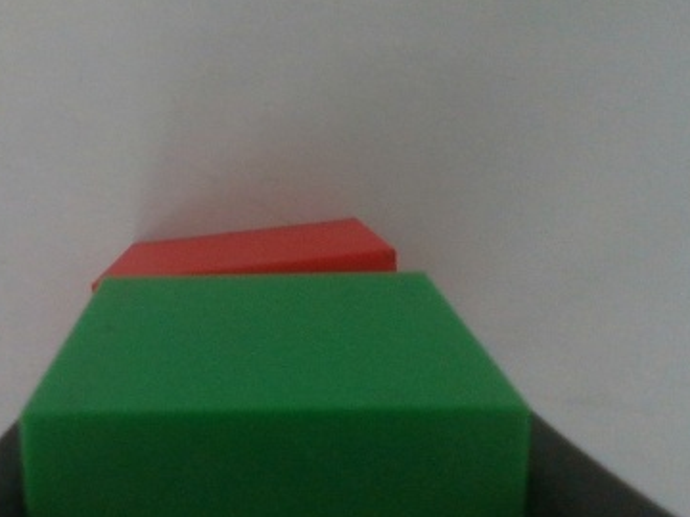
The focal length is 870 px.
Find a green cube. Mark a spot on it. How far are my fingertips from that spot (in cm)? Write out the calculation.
Where the fingertips would meet: pixel (279, 467), depth ≈ 11.9 cm
Green cube: pixel (275, 420), depth ≈ 8.8 cm
Ahead = object depth − fingertip depth = 8.8 − 11.9 = -3.1 cm
Right of the fingertips ≈ -0.1 cm
Down from the fingertips ≈ -1.3 cm
Straight-line distance = √(ahead² + right² + down²) = √((-3.1)² + (-0.1)² + (-1.3)²) = 3.4 cm
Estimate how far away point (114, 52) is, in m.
0.181
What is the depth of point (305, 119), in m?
0.187
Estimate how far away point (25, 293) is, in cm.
18.6
